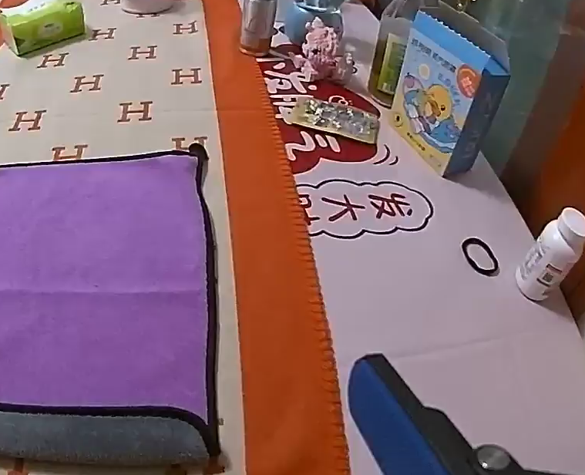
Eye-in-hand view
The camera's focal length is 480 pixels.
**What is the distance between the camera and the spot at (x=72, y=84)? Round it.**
61 centimeters

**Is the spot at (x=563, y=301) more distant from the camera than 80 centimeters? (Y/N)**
N

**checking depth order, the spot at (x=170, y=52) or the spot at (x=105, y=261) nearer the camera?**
the spot at (x=105, y=261)

